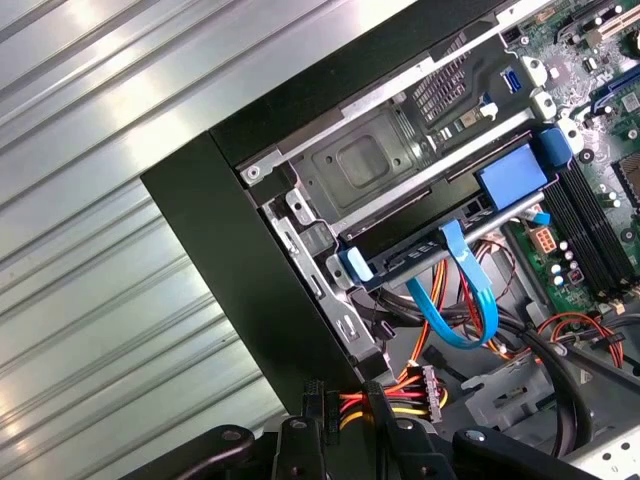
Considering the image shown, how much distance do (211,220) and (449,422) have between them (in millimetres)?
262

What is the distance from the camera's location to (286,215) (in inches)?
7.01

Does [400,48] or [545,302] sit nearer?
[400,48]

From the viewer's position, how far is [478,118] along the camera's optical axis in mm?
231

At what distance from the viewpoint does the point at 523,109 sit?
0.18m

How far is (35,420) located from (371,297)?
1.068 ft

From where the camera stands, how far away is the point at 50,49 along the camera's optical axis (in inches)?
12.92

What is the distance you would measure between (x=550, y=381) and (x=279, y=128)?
0.892 ft

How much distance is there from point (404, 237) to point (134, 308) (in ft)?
0.87

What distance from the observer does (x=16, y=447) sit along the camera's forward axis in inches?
13.96

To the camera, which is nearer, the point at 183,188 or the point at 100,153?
the point at 183,188

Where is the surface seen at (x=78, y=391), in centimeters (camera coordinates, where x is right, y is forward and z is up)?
(-21.7, 35.1, -13.1)

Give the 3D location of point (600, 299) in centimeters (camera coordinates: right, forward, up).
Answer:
(22.9, 32.0, -4.4)

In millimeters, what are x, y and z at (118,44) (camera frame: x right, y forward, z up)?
(-169, 329, 169)

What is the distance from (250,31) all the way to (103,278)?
0.25 metres

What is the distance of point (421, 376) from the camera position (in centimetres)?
17.6

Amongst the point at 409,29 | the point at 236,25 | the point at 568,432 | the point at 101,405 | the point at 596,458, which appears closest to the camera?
the point at 409,29

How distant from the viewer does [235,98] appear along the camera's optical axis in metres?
0.33

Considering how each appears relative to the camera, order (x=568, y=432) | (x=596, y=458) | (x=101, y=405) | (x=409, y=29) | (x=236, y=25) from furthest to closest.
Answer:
1. (x=101, y=405)
2. (x=236, y=25)
3. (x=568, y=432)
4. (x=596, y=458)
5. (x=409, y=29)

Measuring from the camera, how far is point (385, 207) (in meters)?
0.19

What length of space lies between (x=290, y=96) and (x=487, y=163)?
0.313 feet

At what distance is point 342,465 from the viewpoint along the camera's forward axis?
17.6cm
